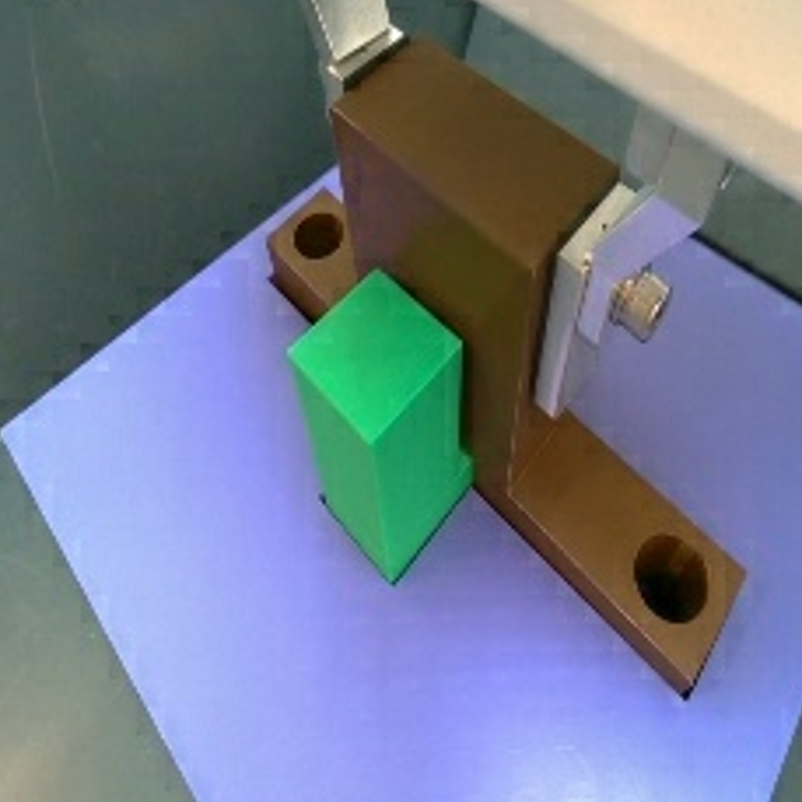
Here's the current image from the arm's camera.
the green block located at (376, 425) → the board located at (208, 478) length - 0.083 meters
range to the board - 0.177 meters
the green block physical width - 0.061 meters
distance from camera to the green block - 0.122 meters
